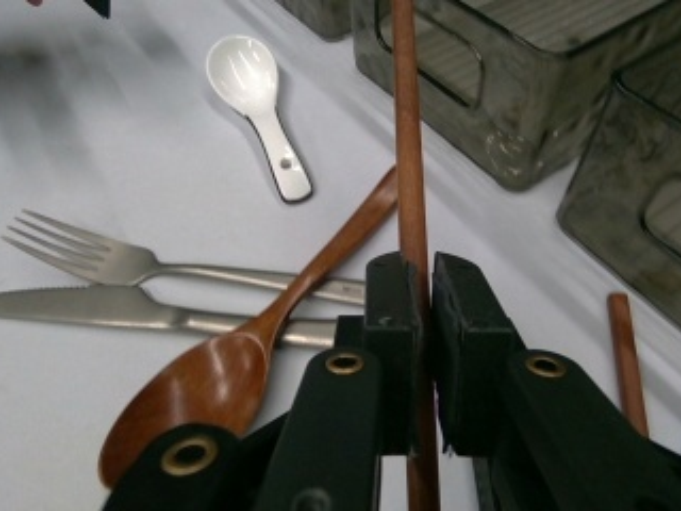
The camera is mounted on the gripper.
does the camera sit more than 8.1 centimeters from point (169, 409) yes
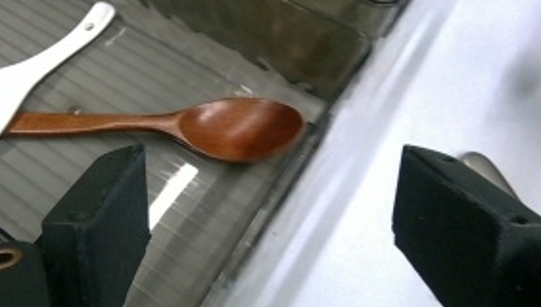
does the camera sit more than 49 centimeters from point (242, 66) no
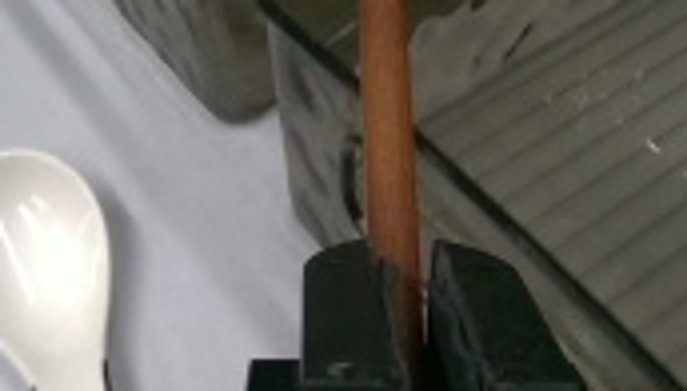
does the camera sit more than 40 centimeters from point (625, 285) no
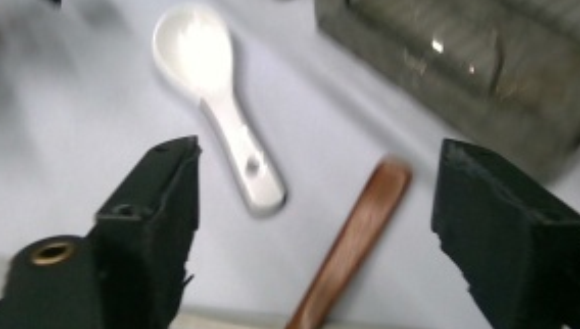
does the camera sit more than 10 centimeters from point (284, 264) yes
